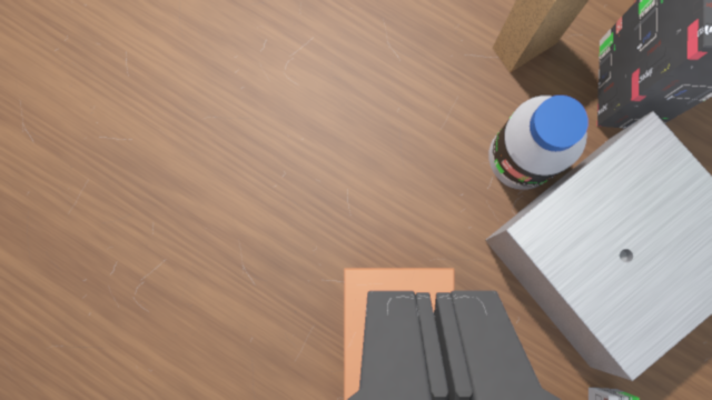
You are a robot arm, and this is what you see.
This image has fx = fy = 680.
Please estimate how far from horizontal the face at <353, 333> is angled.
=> Approximately 0°
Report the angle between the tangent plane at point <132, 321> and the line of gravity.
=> Approximately 90°
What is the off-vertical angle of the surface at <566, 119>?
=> Approximately 90°
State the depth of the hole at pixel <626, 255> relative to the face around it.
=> Approximately 0.9 cm
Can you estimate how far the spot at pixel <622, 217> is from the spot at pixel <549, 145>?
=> Approximately 6.4 cm
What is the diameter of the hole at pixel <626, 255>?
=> Approximately 0.8 cm
